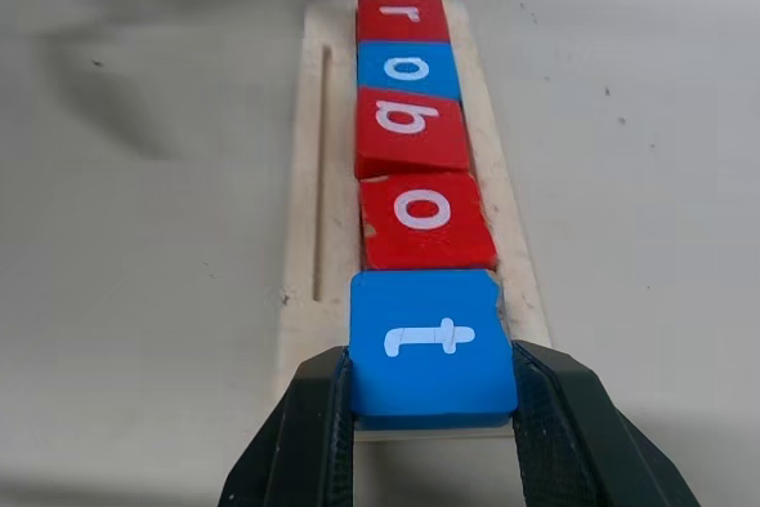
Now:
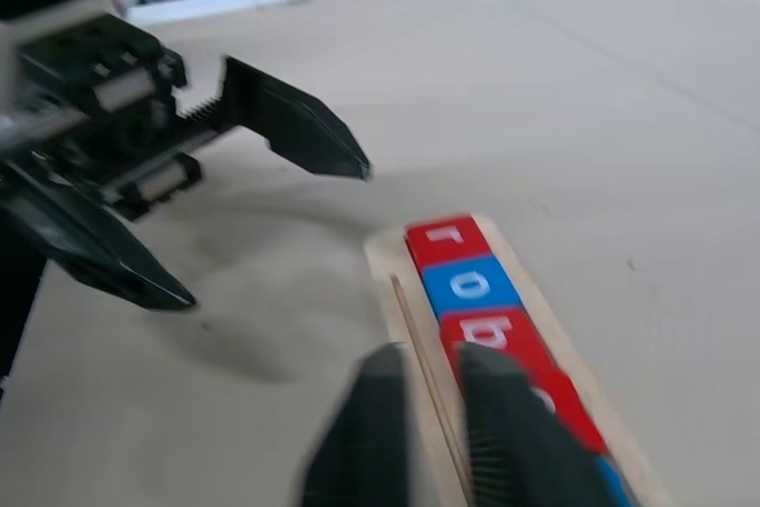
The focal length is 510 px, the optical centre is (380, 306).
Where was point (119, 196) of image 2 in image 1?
out of view
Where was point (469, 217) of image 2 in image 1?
[438, 1]
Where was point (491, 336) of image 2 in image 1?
[408, 122]
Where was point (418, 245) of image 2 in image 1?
[365, 18]
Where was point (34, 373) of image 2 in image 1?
out of view
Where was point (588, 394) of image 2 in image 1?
[498, 207]
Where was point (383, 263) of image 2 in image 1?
[320, 32]
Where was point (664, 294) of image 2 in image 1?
[632, 128]
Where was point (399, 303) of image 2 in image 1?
[323, 77]
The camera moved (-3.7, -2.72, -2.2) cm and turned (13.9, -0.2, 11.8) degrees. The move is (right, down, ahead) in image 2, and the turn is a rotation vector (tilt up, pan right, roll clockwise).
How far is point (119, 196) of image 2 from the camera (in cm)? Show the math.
Match in image 1: out of view, so can't triangulate
Depth ~ 18.3 cm
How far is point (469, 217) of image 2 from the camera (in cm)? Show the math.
Match in image 1: (438, 1)
Lens distortion: small
Without the rotation = (438, 1) rotated by (-13.9, 0.2, -11.8) degrees = (389, 145)
Disparity in x = 389 - 469 = -80 px
Pixels from centre = 389 - 380 = 9 px
Depth = (focal length * move right - pixels from centre * move ahead) / disparity = (510 * (-3.7) - 9 * (-2.2)) / (-80) = (-1887 - (-19.8)) / (-80) = -1867.2 / (-80) = 23.3 cm
